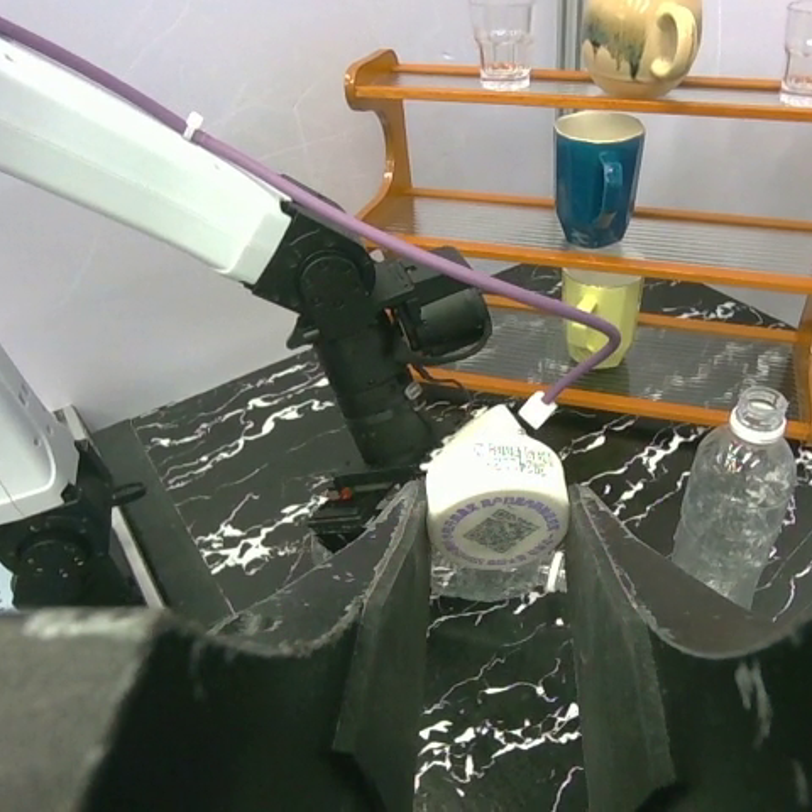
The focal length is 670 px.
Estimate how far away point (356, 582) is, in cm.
9.1
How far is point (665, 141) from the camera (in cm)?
86.1
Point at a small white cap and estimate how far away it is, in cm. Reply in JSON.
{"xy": [537, 410], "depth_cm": 46.0}
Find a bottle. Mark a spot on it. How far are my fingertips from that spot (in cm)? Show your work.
Where the fingertips would meet: at (499, 499), depth ≈ 14.9 cm
Bottle: at (743, 477), depth ≈ 40.2 cm
Forward = object depth - fingertip depth = 40.2 - 14.9 = 25.3 cm
Right of the fingertips ≈ 14.5 cm
Down from the fingertips ≈ 2.0 cm
Distance = √(forward² + right² + down²) = √(25.3² + 14.5² + 2.0²) = 29.2 cm
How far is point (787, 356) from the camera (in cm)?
76.7
